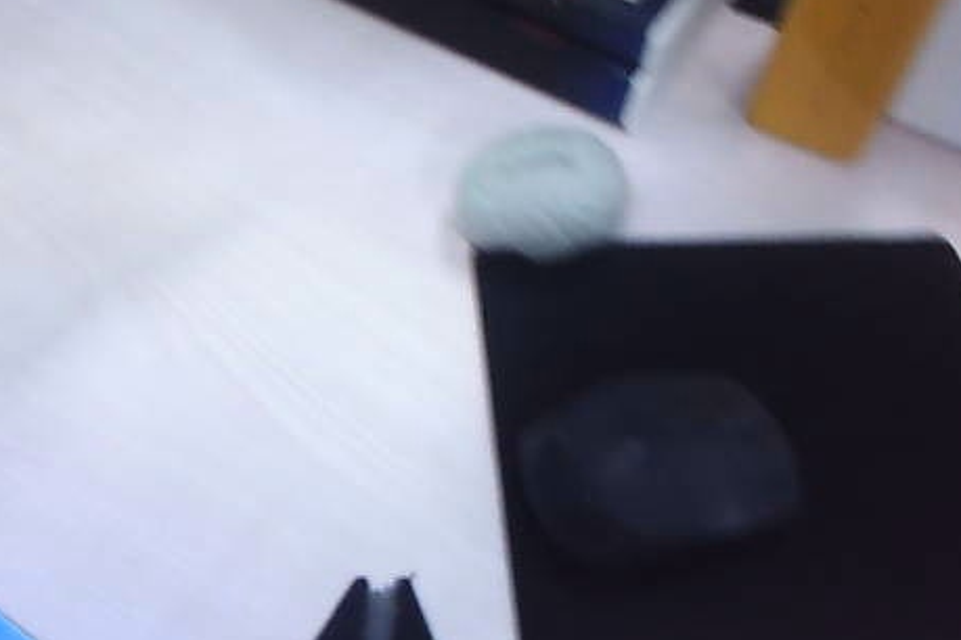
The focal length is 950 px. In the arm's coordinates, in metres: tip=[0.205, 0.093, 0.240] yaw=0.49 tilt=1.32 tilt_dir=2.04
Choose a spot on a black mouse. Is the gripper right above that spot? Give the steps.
Black mouse: at (654, 467)
Going straight down, the gripper lands: below the picture
Offset right in the picture ~ 0.083 m
Offset up in the picture ~ 0.124 m
Picture right, in the arm's axes = (cos(yaw), sin(yaw)) = (cos(0.49), sin(0.49)) = (0.882, 0.471)
Picture up, in the arm's axes = (-sin(yaw), cos(yaw)) = (-0.471, 0.882)
Move = offset right * picture right + offset up * picture up = 0.083 * (0.882, 0.471) + 0.124 * (-0.471, 0.882) = (0.015, 0.148) m
Goal = tip + move = (0.205, 0.093) + (0.015, 0.148) = (0.220, 0.241) m
Length of the move = sqrt(0.015**2 + 0.148**2) = 0.149 m
Lined up (within 0.02 m)? 0.149 >= 0.02, so no
